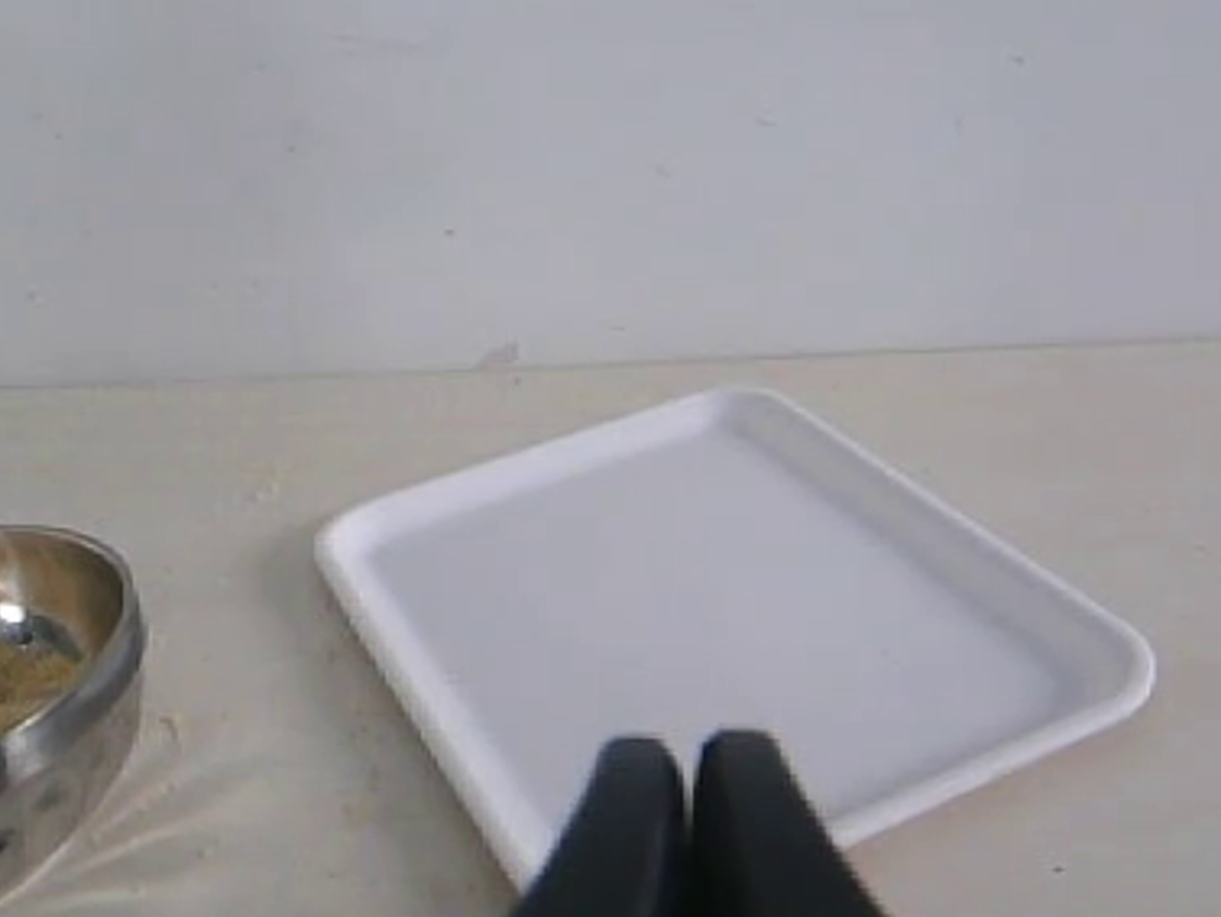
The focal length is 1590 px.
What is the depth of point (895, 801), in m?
0.426
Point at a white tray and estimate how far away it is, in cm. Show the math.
Pixel: (691, 568)
Edges: (421, 734), (999, 542)
Size in pixels = √((999 − 421)² + (734 − 542)²) = 609 px
True size ≈ 19.8 cm
Depth = focal length × true size / size in pixels = 1590 × 19.8 / 609 = 51.7 cm
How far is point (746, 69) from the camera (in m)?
0.642
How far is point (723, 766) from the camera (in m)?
0.109
